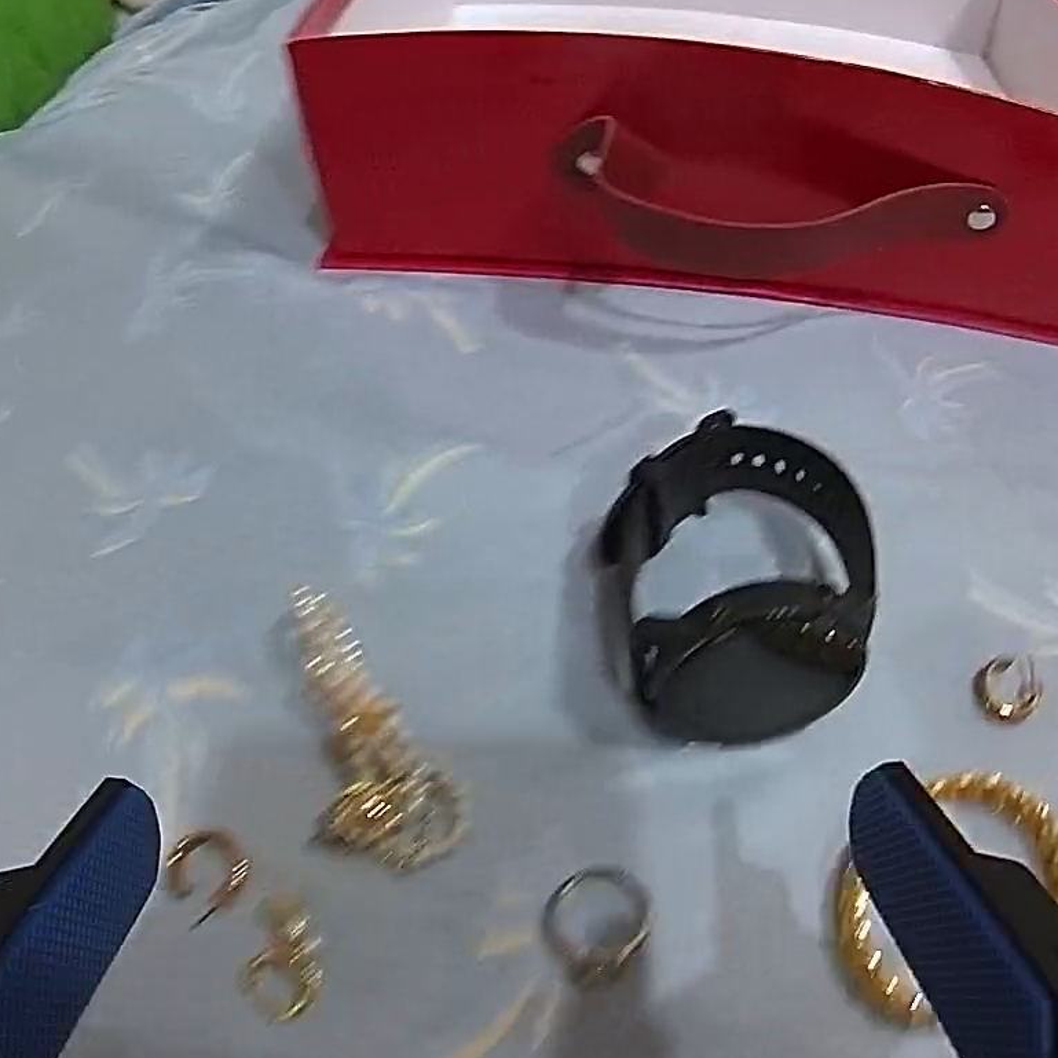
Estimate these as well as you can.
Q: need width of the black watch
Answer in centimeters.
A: 5.9
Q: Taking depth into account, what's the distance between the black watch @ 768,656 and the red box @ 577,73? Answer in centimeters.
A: 17.3
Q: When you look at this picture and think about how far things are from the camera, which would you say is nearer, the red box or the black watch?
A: black watch
